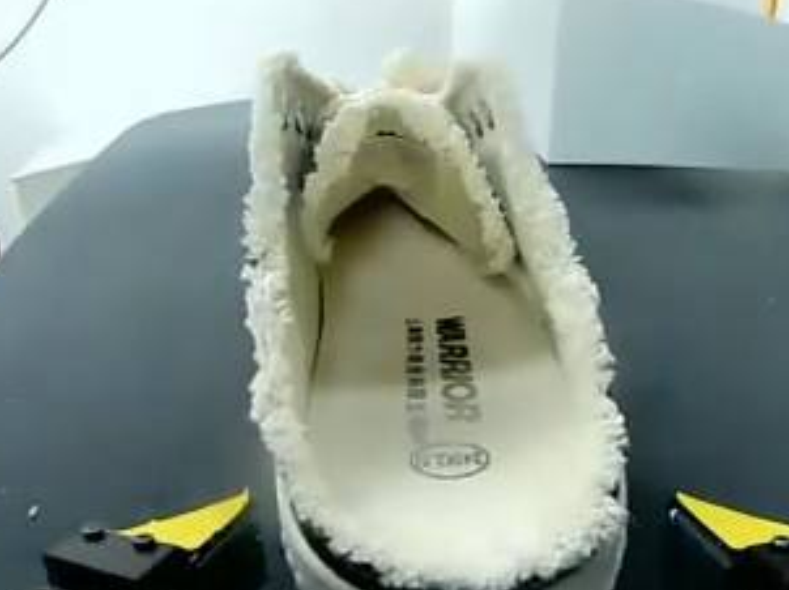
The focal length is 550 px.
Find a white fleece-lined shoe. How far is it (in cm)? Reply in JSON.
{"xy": [440, 421], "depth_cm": 12.9}
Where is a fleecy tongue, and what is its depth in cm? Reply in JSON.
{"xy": [393, 142], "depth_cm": 15.2}
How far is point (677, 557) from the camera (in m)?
0.095
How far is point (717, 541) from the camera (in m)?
0.081
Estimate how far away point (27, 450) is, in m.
0.134
